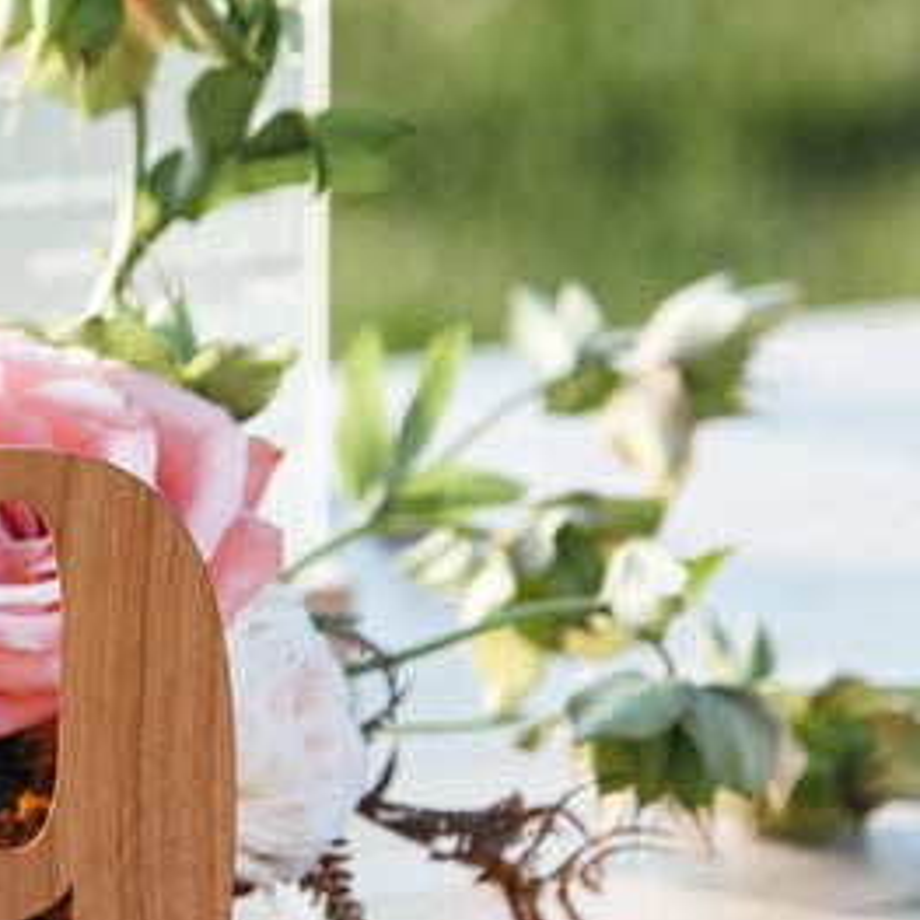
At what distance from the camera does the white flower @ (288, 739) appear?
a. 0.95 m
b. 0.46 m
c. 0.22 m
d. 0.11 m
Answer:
a
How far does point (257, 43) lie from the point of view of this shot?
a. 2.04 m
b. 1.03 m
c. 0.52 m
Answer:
b
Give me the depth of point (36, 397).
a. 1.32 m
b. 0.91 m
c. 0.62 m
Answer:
b
